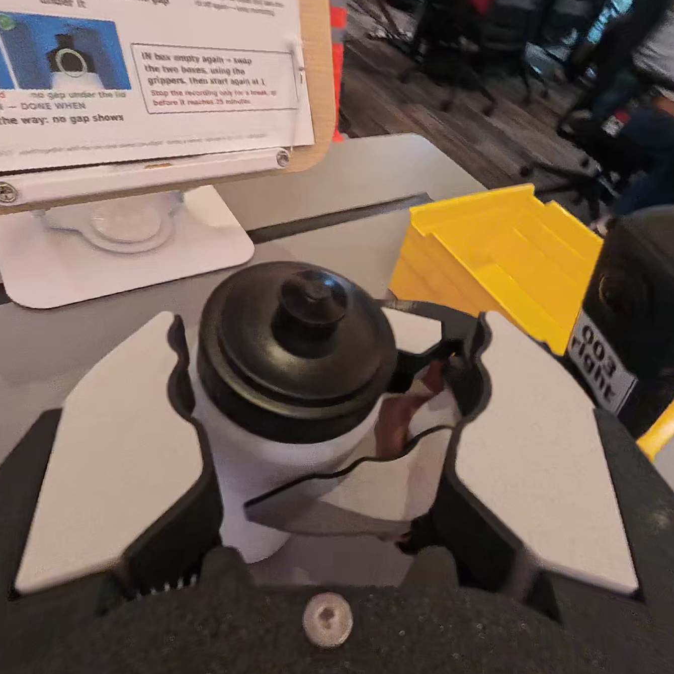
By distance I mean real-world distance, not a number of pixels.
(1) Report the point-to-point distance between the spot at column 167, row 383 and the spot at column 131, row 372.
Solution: 1.1cm
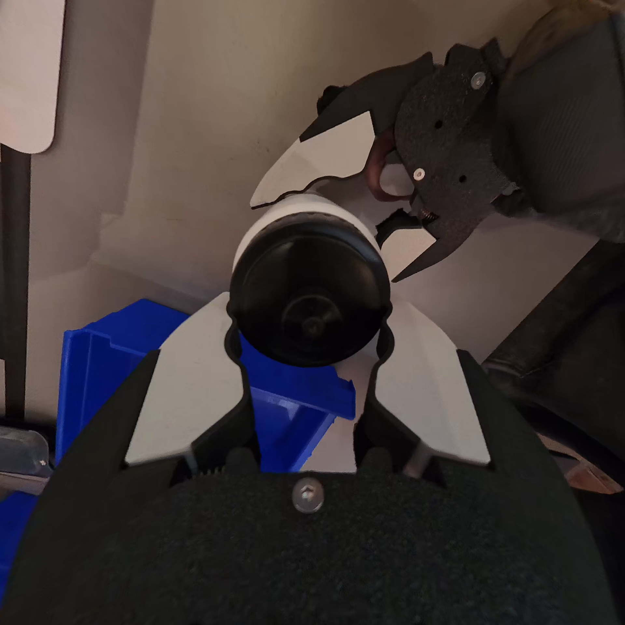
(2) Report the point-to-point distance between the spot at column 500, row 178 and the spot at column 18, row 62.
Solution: 37.4cm
